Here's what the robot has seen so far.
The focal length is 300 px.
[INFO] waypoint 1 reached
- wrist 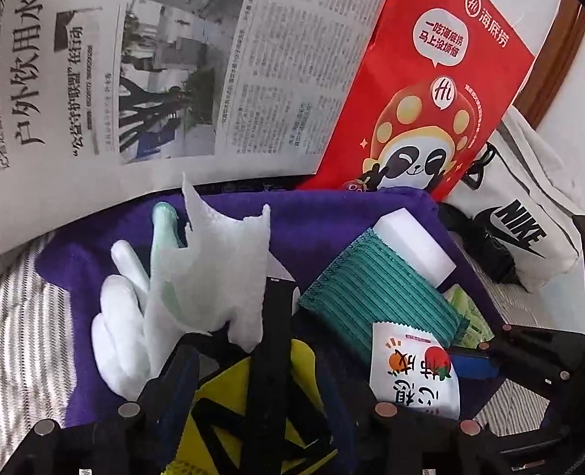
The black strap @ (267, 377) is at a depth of 0.131m.
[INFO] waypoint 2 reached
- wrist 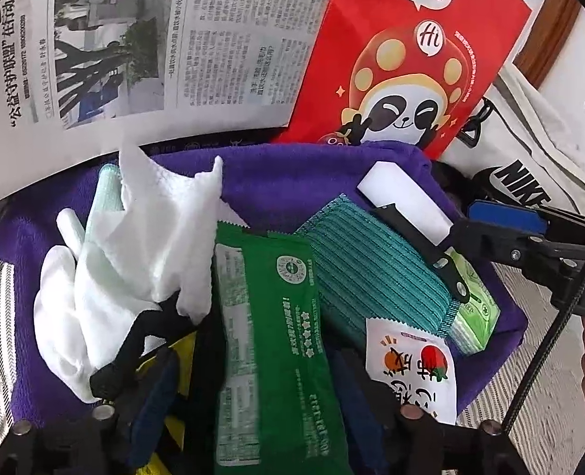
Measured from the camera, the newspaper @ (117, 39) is 0.105m away.
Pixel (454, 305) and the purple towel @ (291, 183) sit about 0.146m from each other.
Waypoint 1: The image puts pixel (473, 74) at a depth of 0.218m.
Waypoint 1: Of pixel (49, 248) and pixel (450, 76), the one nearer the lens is pixel (49, 248).
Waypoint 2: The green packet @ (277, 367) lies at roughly 0.111m from the camera.
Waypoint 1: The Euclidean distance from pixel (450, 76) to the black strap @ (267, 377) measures 0.281m.
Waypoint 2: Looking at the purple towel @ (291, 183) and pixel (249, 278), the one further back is the purple towel @ (291, 183).
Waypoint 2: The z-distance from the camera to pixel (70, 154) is 0.123m.
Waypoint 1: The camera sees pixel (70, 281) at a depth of 0.123m.
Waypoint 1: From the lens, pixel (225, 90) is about 0.157m away.
